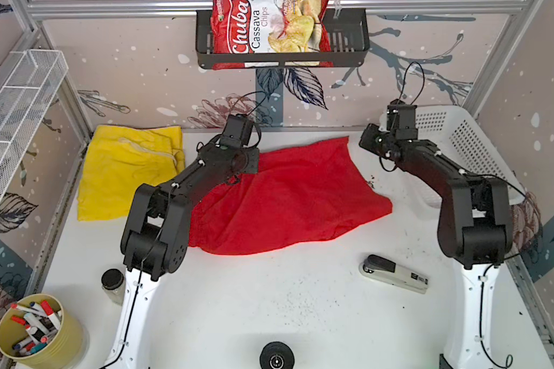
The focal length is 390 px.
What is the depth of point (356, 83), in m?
1.184
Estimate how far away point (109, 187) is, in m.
1.076
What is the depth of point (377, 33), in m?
1.062
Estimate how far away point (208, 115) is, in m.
1.259
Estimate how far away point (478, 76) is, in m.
1.144
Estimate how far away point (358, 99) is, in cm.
121.2
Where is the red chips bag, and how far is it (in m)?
(242, 20), 0.903 m
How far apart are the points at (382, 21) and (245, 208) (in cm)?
61.0
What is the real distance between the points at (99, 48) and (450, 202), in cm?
94.4
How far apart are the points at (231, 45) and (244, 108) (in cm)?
34.5
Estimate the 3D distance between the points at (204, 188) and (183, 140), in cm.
54.1
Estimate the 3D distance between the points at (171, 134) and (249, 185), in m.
0.334
